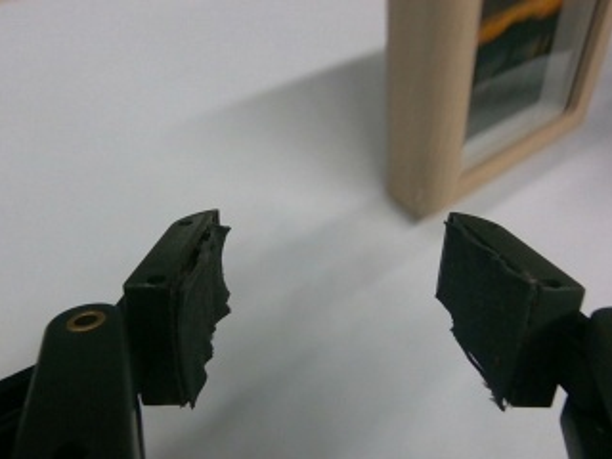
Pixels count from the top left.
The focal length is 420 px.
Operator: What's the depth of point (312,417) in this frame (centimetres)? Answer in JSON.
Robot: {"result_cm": 15.1}
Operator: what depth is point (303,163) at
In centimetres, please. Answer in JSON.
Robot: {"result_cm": 21.4}
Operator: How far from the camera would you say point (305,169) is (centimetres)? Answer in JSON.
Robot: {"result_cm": 21.2}
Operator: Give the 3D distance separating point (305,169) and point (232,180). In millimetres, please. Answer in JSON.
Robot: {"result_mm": 37}
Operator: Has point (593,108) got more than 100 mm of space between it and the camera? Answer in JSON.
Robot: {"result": true}
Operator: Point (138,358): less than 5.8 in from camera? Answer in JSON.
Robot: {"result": true}
